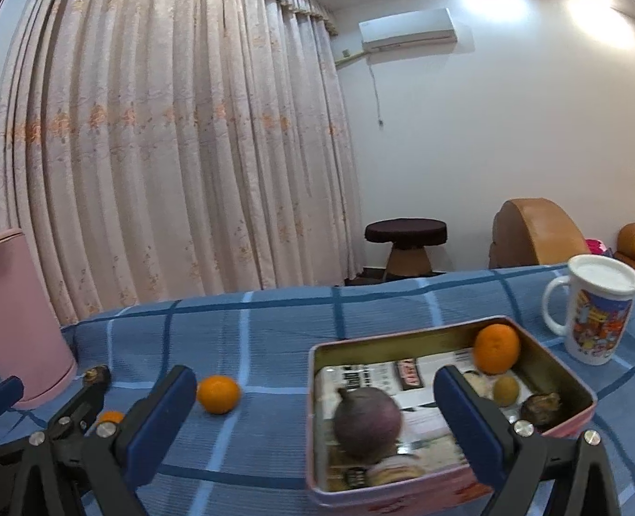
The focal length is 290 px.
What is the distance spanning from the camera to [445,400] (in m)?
0.091

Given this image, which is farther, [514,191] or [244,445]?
[514,191]

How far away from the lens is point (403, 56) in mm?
1990

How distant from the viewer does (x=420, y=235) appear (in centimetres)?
188.8

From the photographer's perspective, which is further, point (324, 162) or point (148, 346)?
point (324, 162)

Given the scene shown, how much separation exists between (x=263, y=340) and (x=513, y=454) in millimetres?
276

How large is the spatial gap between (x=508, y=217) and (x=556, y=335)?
1.323 metres

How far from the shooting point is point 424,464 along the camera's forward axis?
0.492 ft

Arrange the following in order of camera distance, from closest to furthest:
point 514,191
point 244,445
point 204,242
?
point 244,445
point 204,242
point 514,191

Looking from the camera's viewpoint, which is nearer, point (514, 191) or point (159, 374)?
point (159, 374)

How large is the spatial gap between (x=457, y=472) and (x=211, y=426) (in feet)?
0.658

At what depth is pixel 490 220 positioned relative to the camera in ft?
6.876

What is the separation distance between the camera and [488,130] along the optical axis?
187.2 cm

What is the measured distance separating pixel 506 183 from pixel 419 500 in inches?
97.32

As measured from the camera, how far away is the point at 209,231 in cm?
129.6

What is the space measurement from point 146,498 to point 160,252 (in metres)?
1.131

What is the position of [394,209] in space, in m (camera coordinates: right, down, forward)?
(0.690, -0.447, 2.510)

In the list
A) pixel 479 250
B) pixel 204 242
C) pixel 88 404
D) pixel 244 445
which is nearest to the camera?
pixel 88 404

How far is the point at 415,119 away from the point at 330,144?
30.76 inches

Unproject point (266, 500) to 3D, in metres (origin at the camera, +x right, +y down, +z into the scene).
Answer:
(-0.033, 0.158, 0.136)

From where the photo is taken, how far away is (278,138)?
5.439ft

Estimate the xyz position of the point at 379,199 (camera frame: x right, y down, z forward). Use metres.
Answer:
(0.560, -0.538, 2.541)

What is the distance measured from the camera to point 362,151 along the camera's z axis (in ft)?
8.124
